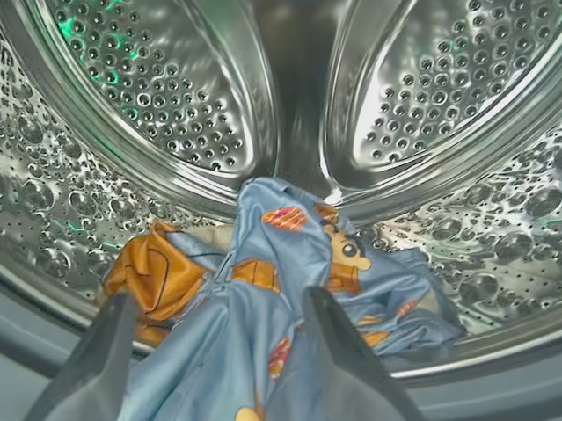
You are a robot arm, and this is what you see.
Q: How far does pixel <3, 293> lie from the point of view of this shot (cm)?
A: 16.8 centimeters.
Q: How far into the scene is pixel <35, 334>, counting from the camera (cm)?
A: 17.2 centimeters.
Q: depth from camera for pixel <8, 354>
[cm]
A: 16.1 centimeters.
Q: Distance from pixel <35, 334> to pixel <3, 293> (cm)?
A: 2.3 centimeters.
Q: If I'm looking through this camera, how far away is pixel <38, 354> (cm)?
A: 17.0 centimeters.
